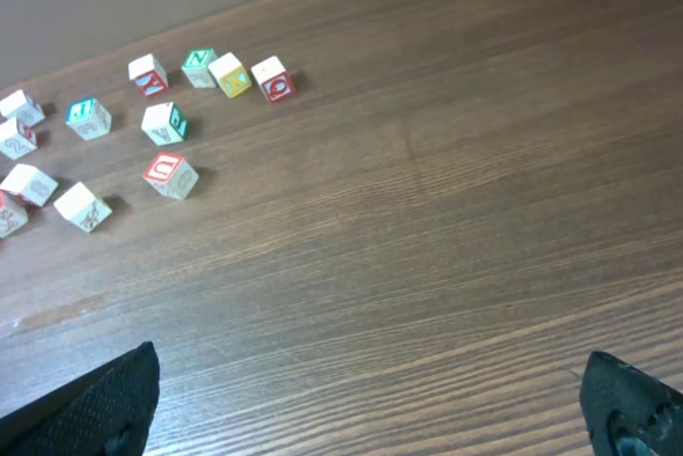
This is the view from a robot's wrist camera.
Would lifting the cat cube located at (x=81, y=207) straight up in the picture leave it on the right side of the image?
Answer: no
To drop the cat block located at (x=172, y=177) out of the shot soonest, which way should the camera pan, right or left?
Answer: right
